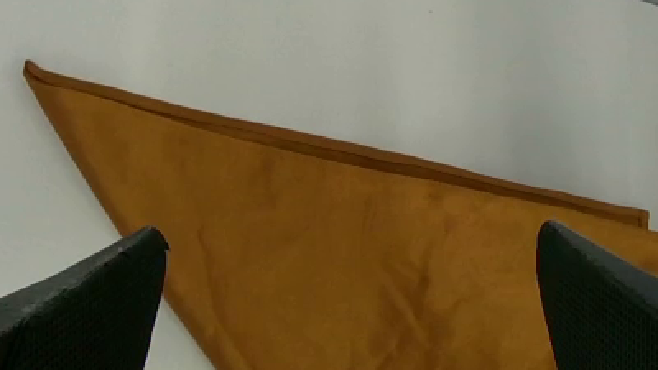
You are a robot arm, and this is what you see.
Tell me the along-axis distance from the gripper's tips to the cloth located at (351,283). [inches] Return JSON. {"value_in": 5.0}
